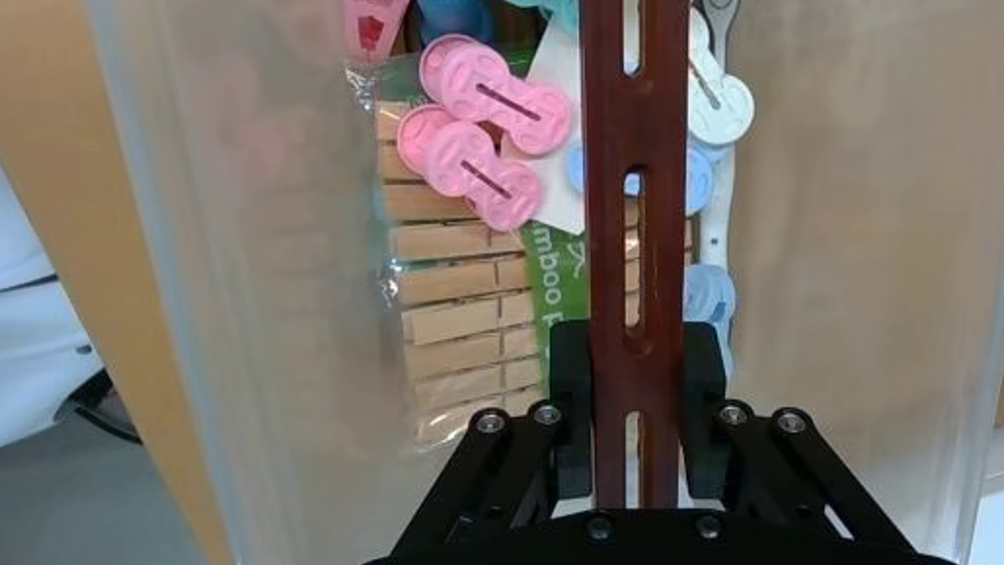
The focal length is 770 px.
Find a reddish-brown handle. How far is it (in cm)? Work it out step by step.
Pixel: (634, 112)
Opposite edges: (587, 152), (683, 152)
Span in pixels = 683 − 587 = 96 px
True span ≈ 1.9 cm
Distance = focal length × true span / span in pixels = 770 × 1.9 / 96 = 15.2 cm
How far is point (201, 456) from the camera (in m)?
0.350
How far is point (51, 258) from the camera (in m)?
0.314
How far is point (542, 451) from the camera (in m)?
0.148
